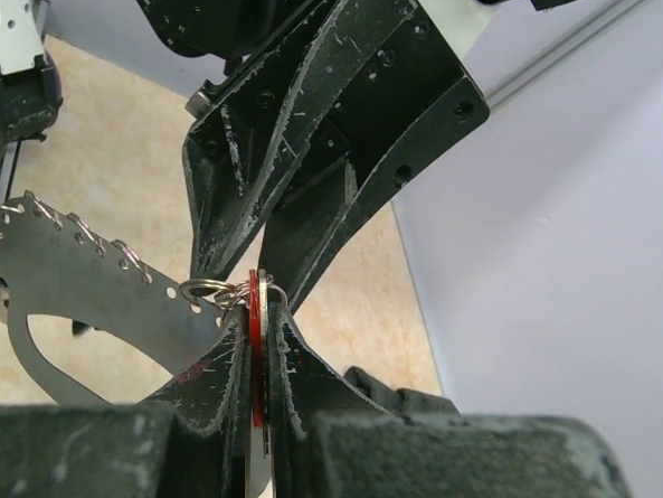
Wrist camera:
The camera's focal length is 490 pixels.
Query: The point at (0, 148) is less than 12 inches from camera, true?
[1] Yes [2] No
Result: [2]
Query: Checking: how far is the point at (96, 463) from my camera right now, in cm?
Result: 2.9 centimetres
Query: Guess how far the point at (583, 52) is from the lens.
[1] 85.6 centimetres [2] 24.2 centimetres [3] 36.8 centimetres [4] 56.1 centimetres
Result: [1]
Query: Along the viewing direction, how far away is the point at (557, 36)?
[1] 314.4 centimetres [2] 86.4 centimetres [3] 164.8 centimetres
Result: [2]
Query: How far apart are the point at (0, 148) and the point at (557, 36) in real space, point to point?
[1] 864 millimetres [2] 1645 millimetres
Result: [1]
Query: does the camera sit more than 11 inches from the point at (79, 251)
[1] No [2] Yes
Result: [1]
